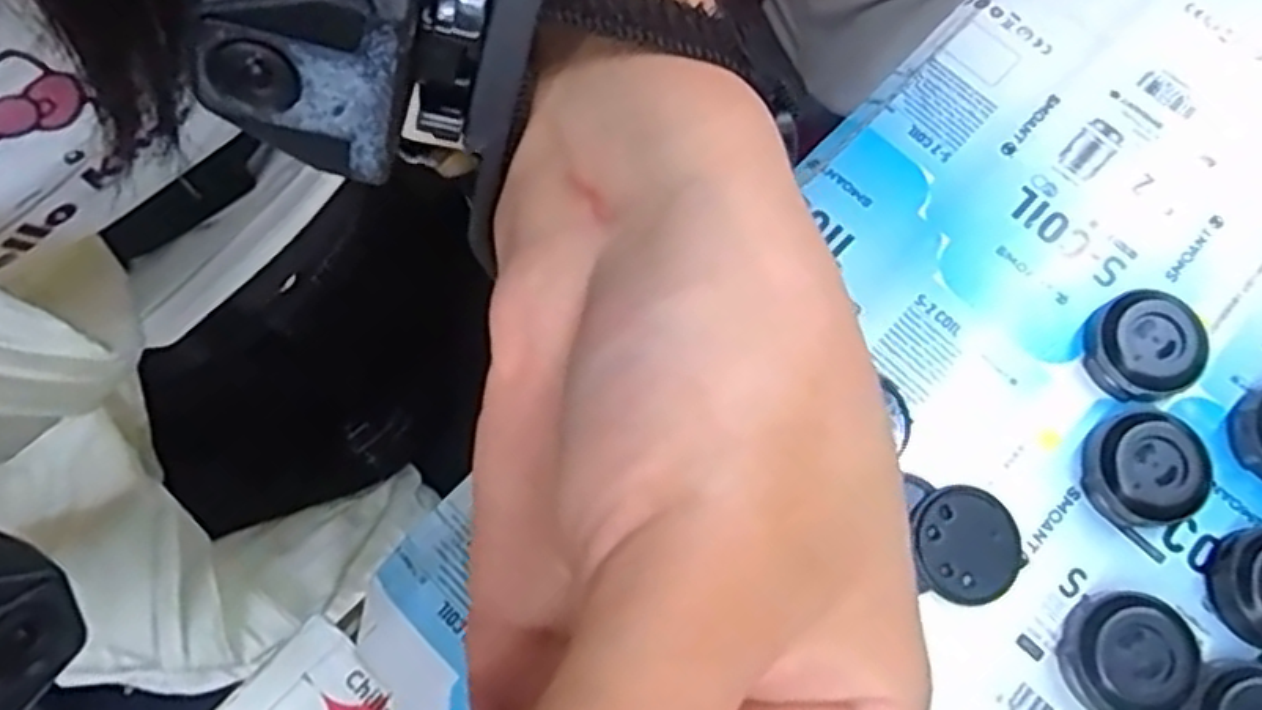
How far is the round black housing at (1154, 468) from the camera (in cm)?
24.0
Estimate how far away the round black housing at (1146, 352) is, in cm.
25.2
